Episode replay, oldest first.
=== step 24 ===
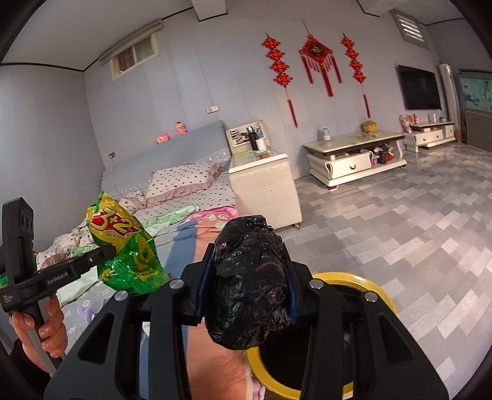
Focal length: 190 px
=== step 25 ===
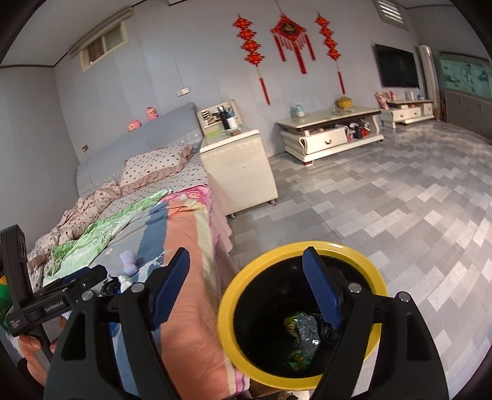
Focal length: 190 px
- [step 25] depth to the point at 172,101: 2.02 m
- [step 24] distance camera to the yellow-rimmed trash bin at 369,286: 0.29 m
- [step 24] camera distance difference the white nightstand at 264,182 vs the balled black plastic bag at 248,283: 1.29 m
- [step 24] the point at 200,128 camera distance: 2.19 m
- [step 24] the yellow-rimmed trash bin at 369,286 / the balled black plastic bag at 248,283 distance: 0.34 m
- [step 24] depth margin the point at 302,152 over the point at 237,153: 0.33 m
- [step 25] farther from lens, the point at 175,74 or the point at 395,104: the point at 395,104
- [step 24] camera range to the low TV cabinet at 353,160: 1.81 m
